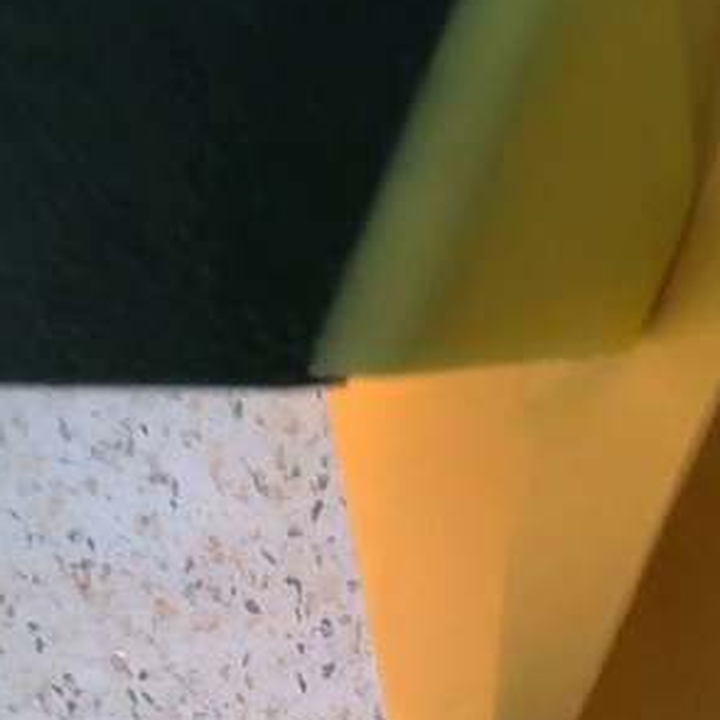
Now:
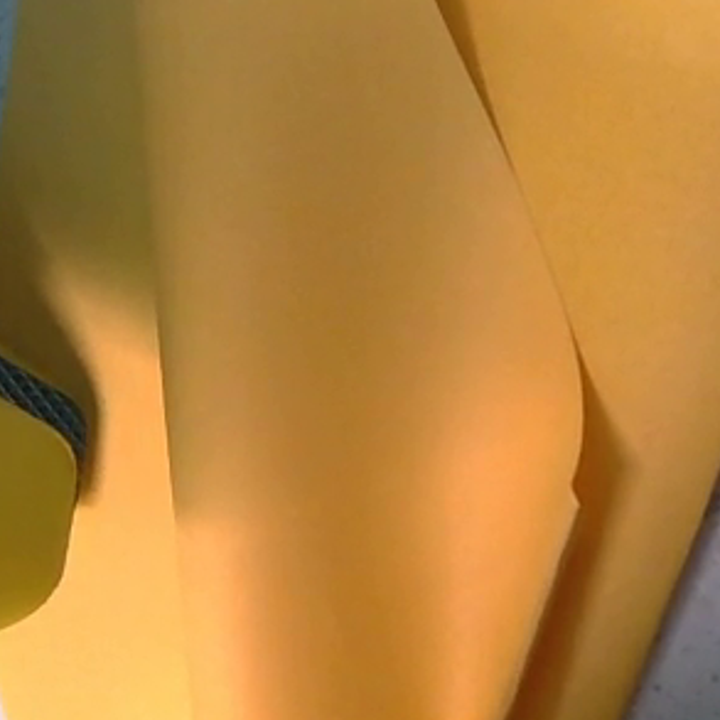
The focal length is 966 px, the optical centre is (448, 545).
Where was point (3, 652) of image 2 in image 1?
[368, 458]
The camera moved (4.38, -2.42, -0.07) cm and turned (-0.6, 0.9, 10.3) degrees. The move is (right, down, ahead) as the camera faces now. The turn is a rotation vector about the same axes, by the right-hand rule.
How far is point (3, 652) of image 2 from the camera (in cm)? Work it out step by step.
Same point in image 1: (368, 458)
Lens distortion: small
Without the rotation = (368, 458) rotated by (0.6, -0.9, -10.3) degrees = (337, 465)
Shift in x = 337 - 3 = 334 px
Pixels from centre = 337 - 448 = -111 px
Depth = (focal length × move right - pixels from centre × move ahead) / shift = (966 × 4.38 - (-111) × (-0.07)) / 334 = (4231.08 - 7.77) / 334 = 4223.31 / 334 = 12.6 cm
